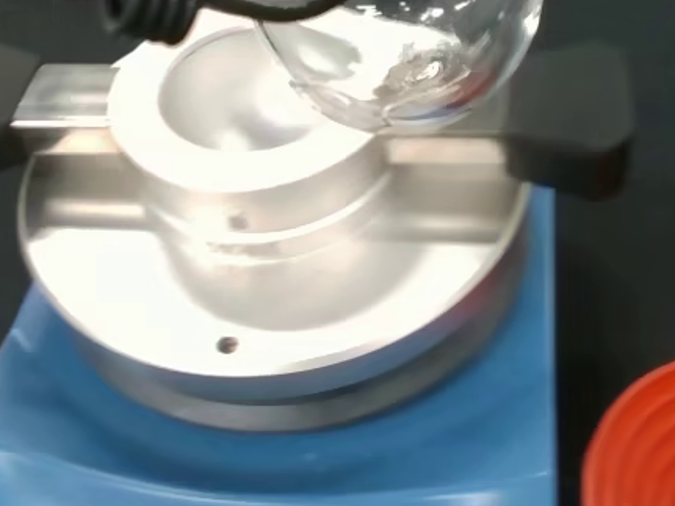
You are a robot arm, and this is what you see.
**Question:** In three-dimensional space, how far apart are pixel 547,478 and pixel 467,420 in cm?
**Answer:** 2.5 centimeters.

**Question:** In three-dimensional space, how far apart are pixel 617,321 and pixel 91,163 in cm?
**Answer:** 18.5 centimeters.

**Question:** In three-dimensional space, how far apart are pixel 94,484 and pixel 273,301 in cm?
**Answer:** 6.5 centimeters.

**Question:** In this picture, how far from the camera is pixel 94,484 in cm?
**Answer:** 24.5 centimeters.

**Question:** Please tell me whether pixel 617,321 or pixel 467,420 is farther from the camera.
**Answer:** Pixel 617,321.

